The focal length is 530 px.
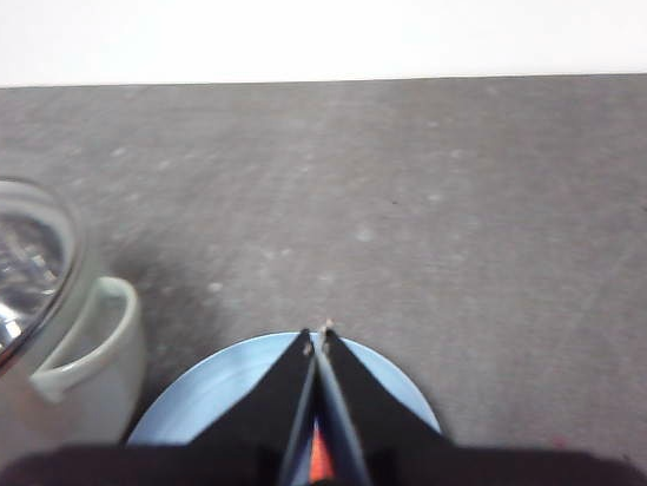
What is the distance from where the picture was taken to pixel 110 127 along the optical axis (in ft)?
2.421

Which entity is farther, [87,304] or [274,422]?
[87,304]

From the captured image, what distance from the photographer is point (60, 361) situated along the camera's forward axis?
277 millimetres

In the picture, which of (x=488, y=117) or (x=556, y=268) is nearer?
(x=556, y=268)

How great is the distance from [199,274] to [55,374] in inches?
8.77

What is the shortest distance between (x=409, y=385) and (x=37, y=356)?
21.7 centimetres

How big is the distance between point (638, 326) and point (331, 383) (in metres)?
0.364

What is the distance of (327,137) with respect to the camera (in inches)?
25.33

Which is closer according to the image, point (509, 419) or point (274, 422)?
point (274, 422)

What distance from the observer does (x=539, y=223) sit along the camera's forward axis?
48.0 cm

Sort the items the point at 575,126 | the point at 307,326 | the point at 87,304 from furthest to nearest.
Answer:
1. the point at 575,126
2. the point at 307,326
3. the point at 87,304

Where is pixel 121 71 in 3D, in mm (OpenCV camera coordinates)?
(-320, -273, 843)

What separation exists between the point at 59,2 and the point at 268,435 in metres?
0.894

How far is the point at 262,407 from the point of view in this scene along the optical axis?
89 mm

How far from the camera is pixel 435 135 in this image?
61.6cm

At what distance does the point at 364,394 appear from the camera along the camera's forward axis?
9.4 cm

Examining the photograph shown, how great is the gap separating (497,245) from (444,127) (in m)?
0.212

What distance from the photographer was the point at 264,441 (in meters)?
0.078

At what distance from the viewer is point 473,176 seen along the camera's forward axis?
1.792 ft

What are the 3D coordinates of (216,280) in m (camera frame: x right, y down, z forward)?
(-0.097, 0.034, 0.477)

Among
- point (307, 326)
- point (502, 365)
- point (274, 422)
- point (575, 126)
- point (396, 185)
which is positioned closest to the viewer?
point (274, 422)

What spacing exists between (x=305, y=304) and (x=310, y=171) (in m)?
0.201

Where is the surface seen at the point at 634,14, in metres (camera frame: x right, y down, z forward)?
(0.366, -0.269, 0.629)
